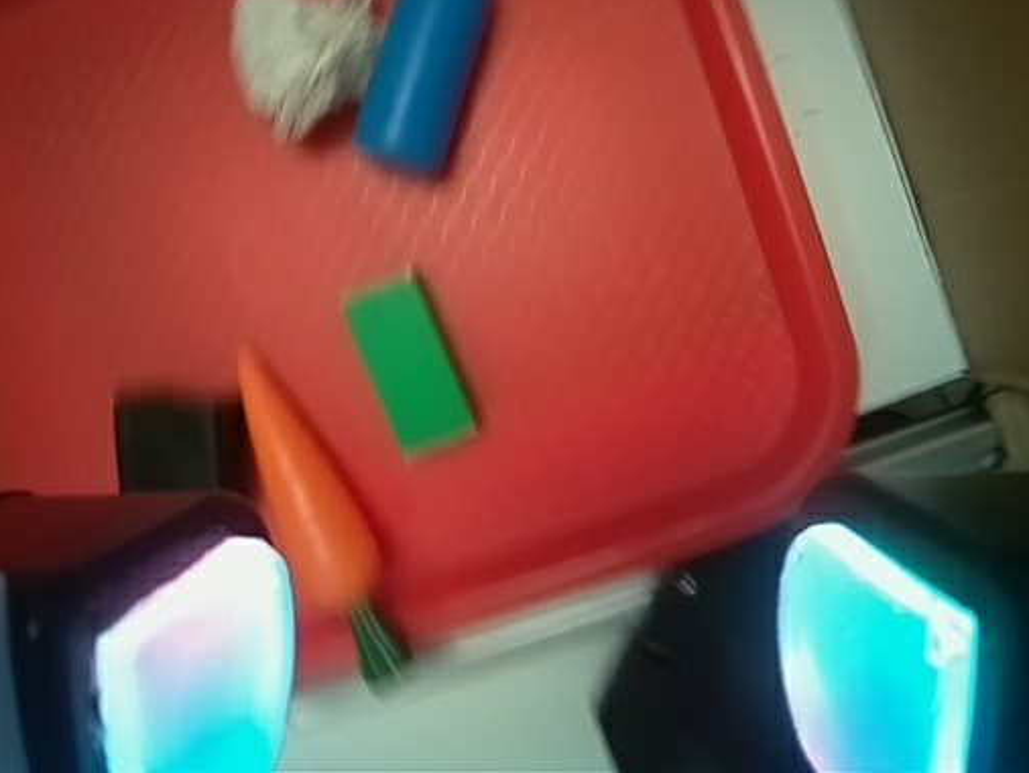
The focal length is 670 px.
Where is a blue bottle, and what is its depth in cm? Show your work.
Location: (426, 51)
Opposite edges: (394, 2), (484, 29)
Span in pixels = √((484 − 394)² + (29 − 2)²) = 94 px
True span ≈ 3.4 cm
Distance = focal length × true span / span in pixels = 670 × 3.4 / 94 = 24.2 cm
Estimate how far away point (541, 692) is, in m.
0.268
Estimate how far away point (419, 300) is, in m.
0.255
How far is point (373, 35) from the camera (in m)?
0.247
